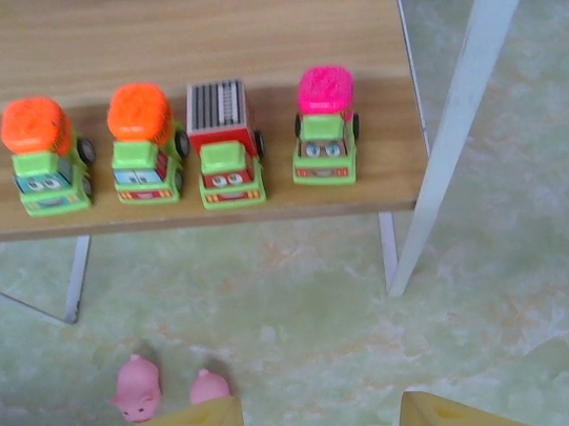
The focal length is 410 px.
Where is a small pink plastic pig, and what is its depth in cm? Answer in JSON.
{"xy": [137, 399], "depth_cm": 30.2}
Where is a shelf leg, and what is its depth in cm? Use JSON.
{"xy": [490, 20], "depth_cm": 10.5}
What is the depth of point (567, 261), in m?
0.35
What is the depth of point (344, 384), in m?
0.32
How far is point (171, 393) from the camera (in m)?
0.33
